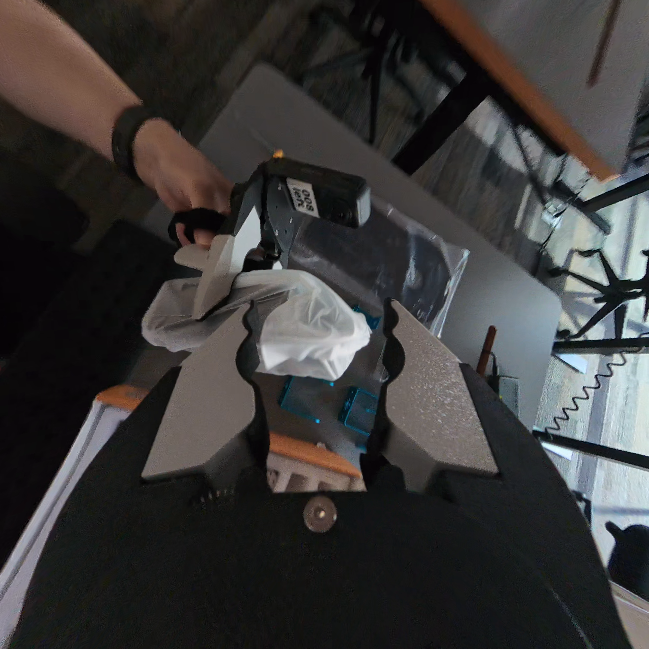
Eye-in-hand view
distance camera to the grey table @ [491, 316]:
53.7 cm
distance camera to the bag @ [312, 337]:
16.2 cm
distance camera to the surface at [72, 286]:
30.0 cm
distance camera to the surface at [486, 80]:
60.1 cm
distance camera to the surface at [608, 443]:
169.8 cm
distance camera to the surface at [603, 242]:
189.7 cm
